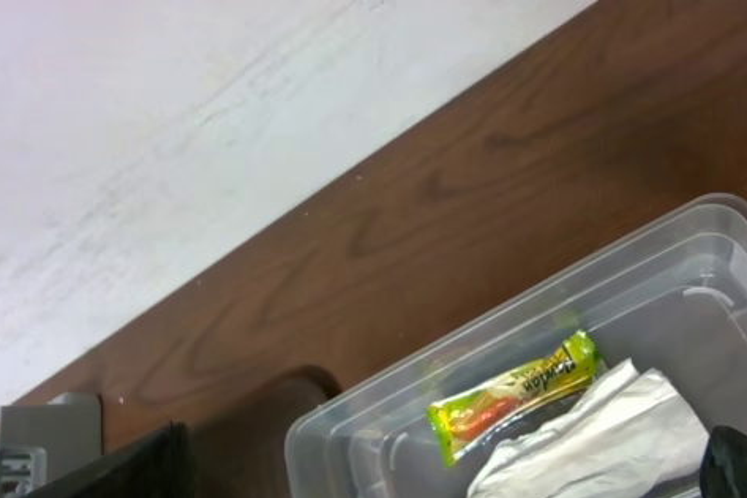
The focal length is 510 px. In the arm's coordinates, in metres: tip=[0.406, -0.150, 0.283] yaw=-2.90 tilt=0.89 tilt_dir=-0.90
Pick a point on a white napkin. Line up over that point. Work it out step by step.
White napkin: at (574, 465)
Where the gripper would land: (640, 472)
Offset right in the picture ~ -0.040 m
Offset up in the picture ~ 0.005 m
Picture right, in the arm's axes = (cos(yaw), sin(yaw)) = (cos(-2.90), sin(-2.90)) = (-0.971, -0.239)
Picture up, in the arm's axes = (-sin(yaw), cos(yaw)) = (0.239, -0.971)
Move = offset right * picture right + offset up * picture up = -0.040 * (-0.971, -0.239) + 0.005 * (0.239, -0.971) = (0.040, 0.005) m
New position = tip + move = (0.406, -0.150) + (0.040, 0.005) = (0.446, -0.145) m
Length of the move = sqrt(0.040**2 + 0.005**2) = 0.040 m
Lined up before the move (within 0.02 m)? 0.040 >= 0.02, so no
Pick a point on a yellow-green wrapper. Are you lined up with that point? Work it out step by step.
Yellow-green wrapper: at (514, 397)
Where the gripper would land: (640, 472)
Offset right in the picture ~ -0.077 m
Offset up in the picture ~ 0.050 m
Picture right, in the arm's axes = (cos(yaw), sin(yaw)) = (cos(-2.90), sin(-2.90)) = (-0.971, -0.239)
Picture up, in the arm's axes = (-sin(yaw), cos(yaw)) = (0.239, -0.971)
Move = offset right * picture right + offset up * picture up = -0.077 * (-0.971, -0.239) + 0.050 * (0.239, -0.971) = (0.087, -0.030) m
New position = tip + move = (0.406, -0.150) + (0.087, -0.030) = (0.493, -0.180) m
Length of the move = sqrt(0.087**2 + (-0.030)**2) = 0.092 m
Lined up (within 0.02 m)? 0.092 >= 0.02, so no
